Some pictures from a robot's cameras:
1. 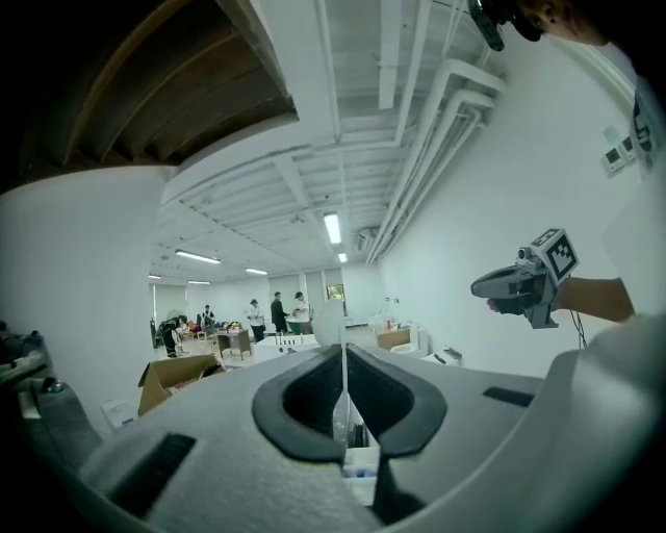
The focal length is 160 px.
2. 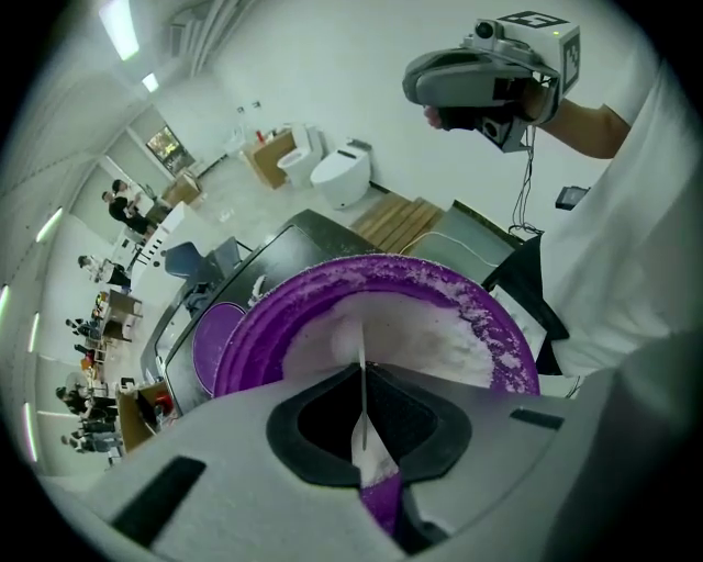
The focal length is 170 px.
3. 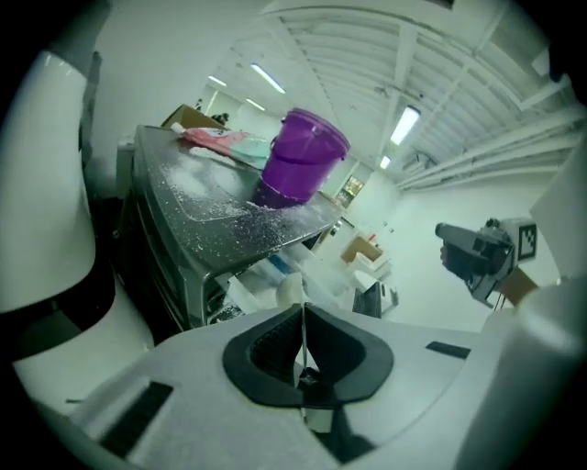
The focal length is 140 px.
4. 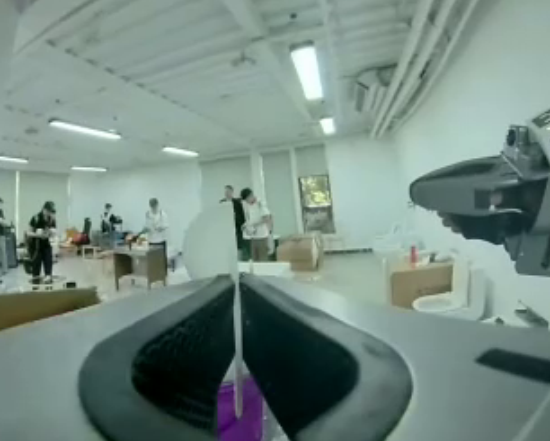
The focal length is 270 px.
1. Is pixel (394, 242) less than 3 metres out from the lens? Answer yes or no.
no
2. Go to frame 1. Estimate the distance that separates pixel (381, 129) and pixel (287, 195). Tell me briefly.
Pixel (381, 129) and pixel (287, 195) are 1.44 metres apart.
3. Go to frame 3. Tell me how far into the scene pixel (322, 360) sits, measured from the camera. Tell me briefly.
Pixel (322, 360) is at a depth of 0.07 metres.
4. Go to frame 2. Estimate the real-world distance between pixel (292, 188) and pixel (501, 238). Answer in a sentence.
Pixel (501, 238) lies at a distance from pixel (292, 188) of about 2.58 metres.
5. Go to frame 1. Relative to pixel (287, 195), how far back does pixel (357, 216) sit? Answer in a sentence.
Behind pixel (287, 195), at a greater camera distance, sits pixel (357, 216), by 0.87 metres.
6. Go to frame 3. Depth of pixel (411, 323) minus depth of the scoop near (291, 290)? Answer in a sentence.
Seen from the camera, pixel (411, 323) lies further off than the scoop near (291, 290) by about 0.90 metres.
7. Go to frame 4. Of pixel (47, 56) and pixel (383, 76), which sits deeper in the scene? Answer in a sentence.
Given pixel (47, 56) and pixel (383, 76), the farther one from the lens is pixel (383, 76).
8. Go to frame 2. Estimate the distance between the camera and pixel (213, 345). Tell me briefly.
The image puts pixel (213, 345) at a depth of 0.23 metres.
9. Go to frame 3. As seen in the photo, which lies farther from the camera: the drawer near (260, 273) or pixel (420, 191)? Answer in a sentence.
Between the drawer near (260, 273) and pixel (420, 191), the object deeper in the scene is pixel (420, 191).
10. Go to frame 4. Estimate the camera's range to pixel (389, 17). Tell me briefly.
The z-distance from the camera to pixel (389, 17) is 1.87 metres.
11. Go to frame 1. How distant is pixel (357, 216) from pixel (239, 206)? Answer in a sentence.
Measured point to point, pixel (239, 206) and pixel (357, 216) are 2.03 metres apart.
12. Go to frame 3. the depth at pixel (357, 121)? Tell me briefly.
The image puts pixel (357, 121) at a depth of 2.70 metres.
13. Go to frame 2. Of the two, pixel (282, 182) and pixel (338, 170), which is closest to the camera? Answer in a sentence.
When pixel (282, 182) and pixel (338, 170) are compared by distance to the camera, the closer is pixel (338, 170).
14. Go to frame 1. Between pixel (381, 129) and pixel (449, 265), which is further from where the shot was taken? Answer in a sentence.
Between pixel (449, 265) and pixel (381, 129), the more distant from the lens is pixel (449, 265).
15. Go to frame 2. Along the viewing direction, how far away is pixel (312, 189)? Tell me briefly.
From the lens, pixel (312, 189) is about 2.04 metres away.
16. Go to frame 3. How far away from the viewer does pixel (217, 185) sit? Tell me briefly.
From the lens, pixel (217, 185) is about 0.16 metres away.
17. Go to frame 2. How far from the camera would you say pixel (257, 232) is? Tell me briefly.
Pixel (257, 232) sits 1.90 metres from the camera.
